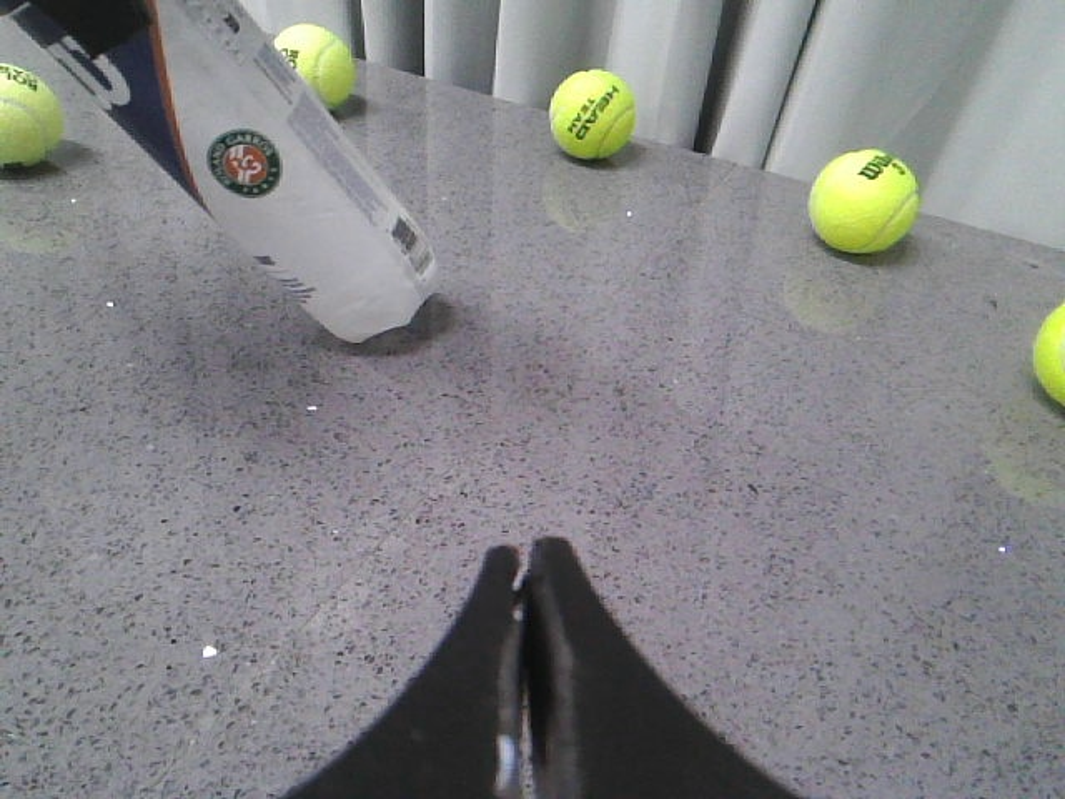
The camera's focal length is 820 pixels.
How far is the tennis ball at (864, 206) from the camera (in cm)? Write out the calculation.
Physical size ≈ 6.5 cm
Edge pixels: (864, 150), (864, 252)
Size in the image = 252 - 150 = 102 px
Distance = focal length · physical size / size in the image = 820 · 6.5 / 102 = 52.3 cm
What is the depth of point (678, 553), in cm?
34.3
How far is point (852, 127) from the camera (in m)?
0.619
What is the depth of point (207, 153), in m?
0.330
